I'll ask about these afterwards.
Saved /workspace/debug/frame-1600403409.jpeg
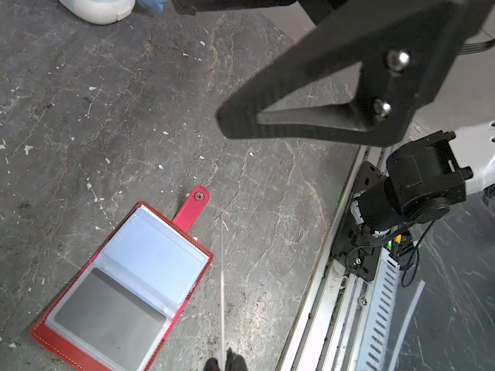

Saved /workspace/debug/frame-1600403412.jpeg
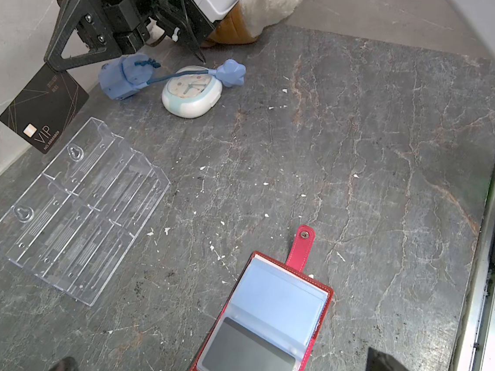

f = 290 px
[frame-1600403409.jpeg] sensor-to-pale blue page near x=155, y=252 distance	31 cm
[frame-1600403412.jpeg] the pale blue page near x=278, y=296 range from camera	34 cm
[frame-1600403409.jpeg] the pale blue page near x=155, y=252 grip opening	6 cm
